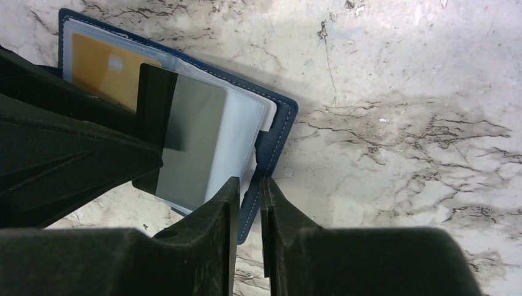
[request] If a plan requires the gold card located at (106,65) to be left of the gripper in the camera view, is that requirement met? Format: JSON
[reply] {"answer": "yes"}
[request] Would telling the robot to swing its gripper rightward in the camera frame send it away from it or toward it, with respect to the gold card located at (106,65)? Format: JSON
[reply] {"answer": "away from it"}
